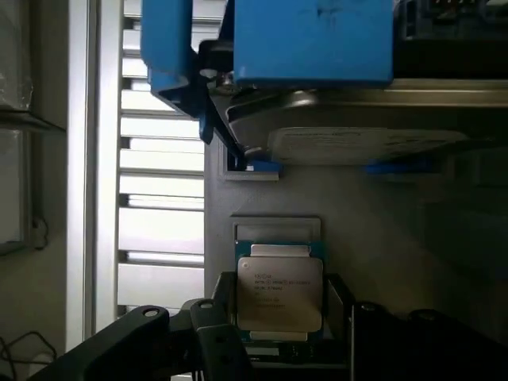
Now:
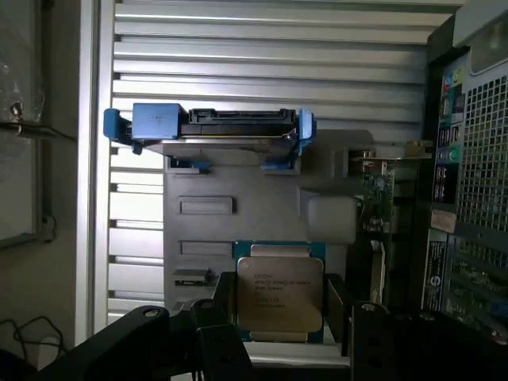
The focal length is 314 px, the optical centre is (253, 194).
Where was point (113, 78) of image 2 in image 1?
[123, 27]
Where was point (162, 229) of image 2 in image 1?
[201, 266]
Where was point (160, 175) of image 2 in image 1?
[201, 182]
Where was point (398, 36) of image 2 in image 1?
out of view
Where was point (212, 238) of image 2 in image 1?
hidden
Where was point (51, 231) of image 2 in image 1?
[42, 237]
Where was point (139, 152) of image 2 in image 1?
[209, 137]
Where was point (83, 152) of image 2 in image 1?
[76, 143]
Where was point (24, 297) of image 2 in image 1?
[12, 310]
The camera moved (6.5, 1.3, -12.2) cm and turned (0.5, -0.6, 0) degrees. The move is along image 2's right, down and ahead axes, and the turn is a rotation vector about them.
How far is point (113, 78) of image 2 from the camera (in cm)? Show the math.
In image 1: (123, 27)
Lens distortion: small
With the camera's turn undone = (123, 27) rotated by (-0.5, 0.6, 0) degrees = (127, 31)
Parallax in y = 31 - 78 = -47 px
Pixels from centre = 31 - 194 = -163 px
Depth = (focal length * move down - pixels from centre * move ahead) / parallax = (314 * 1.3 - (-163) * (-12.2)) / (-47) = (408.2 - 1988.6) / (-47) = -1580.4 / (-47) = 33.6 cm
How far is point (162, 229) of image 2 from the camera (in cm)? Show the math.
In image 1: (201, 266)
Lens distortion: small
With the camera's turn undone = (201, 266) rotated by (-0.5, 0.6, 0) degrees = (204, 269)
Parallax in x = 204 - 162 = 42 px
Pixels from centre = 204 - 253 = -49 px
Depth = (focal length * move right - pixels from centre * move ahead) / parallax = (314 * 6.5 - (-49) * (-12.2)) / 42 = (2041 - 597.8) / 42 = 1443.2 / 42 = 34.4 cm
